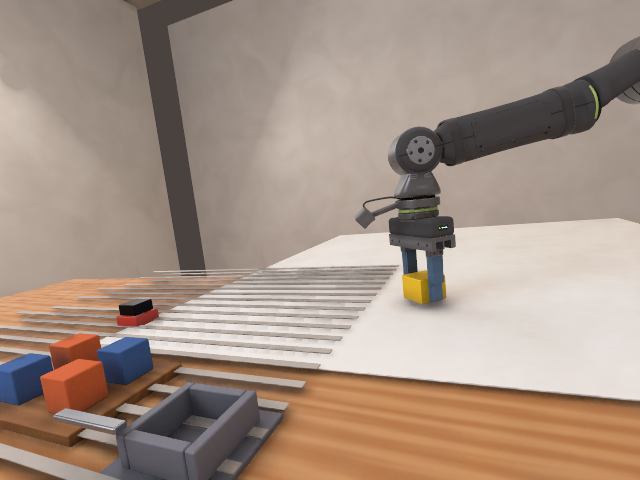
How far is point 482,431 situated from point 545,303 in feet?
1.060

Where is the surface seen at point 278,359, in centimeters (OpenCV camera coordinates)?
(-5.1, 14.8, 44.2)

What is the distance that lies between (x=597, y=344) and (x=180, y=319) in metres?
0.608

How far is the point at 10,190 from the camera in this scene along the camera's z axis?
98.97 inches

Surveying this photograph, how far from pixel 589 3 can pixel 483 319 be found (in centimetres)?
327.0

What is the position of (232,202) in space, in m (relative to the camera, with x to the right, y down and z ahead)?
(-0.995, -0.426, 4.054)

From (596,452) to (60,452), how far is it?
0.434 meters

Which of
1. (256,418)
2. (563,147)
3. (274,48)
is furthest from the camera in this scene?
(274,48)

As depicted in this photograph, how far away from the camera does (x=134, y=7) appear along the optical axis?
11.662 ft

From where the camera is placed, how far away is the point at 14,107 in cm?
256.3

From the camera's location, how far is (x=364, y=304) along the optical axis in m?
0.618

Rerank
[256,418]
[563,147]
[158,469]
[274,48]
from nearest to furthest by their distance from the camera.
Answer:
[158,469] → [256,418] → [563,147] → [274,48]

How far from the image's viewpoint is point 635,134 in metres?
2.606

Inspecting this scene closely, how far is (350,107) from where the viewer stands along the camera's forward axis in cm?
336.9

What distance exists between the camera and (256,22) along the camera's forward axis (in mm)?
3592

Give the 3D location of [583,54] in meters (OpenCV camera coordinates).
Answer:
(1.955, -1.376, 2.646)

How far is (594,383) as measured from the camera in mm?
322

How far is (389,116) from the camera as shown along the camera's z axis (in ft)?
10.651

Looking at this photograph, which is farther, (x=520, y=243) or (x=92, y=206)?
(x=92, y=206)

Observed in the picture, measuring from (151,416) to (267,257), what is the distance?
3.722 metres

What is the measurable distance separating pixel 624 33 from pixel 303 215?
9.504 ft

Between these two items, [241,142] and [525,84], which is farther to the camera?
[241,142]
